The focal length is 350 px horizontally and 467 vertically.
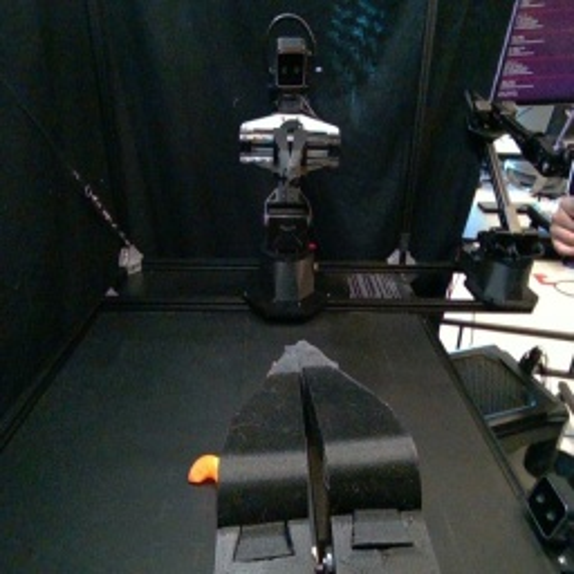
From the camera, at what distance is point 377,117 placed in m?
0.962

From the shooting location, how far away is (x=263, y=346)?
0.749 meters

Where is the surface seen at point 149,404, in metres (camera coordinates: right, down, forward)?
(-0.248, 0.159, 0.629)

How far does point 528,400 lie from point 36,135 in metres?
1.155

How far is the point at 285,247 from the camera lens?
80.5 centimetres

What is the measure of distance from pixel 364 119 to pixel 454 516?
2.509ft

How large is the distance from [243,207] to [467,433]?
729 millimetres

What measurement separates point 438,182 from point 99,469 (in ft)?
3.266

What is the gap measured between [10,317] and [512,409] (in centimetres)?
104.4

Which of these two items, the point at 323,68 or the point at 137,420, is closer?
the point at 137,420

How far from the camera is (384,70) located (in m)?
0.935

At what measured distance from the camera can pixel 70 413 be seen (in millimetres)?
617

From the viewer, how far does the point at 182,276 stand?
102.4 centimetres

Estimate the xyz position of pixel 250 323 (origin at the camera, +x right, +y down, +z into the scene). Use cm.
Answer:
(-8.6, 6.5, 81.7)

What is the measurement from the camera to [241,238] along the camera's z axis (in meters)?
1.072

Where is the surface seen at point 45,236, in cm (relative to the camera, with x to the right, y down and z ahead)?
(-49.7, -7.8, 71.7)

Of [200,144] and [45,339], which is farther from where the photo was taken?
[200,144]

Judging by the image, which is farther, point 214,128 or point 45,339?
point 214,128

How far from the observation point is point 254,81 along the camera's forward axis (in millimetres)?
938

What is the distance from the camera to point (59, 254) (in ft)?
2.483

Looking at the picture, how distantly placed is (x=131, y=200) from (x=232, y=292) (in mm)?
375
